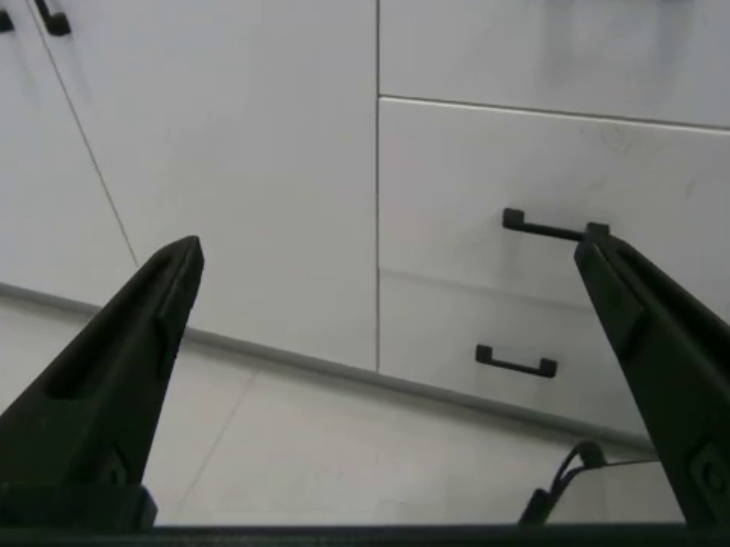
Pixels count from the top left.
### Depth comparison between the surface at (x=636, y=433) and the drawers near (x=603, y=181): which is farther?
The surface at (x=636, y=433) is further away.

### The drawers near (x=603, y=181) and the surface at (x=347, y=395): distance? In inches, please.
Around 19.3 inches.

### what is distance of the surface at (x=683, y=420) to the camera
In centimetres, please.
9.1 centimetres or so.

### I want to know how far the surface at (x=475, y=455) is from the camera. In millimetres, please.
Approximately 721 millimetres.

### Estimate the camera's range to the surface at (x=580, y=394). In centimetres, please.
It's roughly 65.6 centimetres from the lens.

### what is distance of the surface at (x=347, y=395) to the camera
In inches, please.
30.9 inches or so.

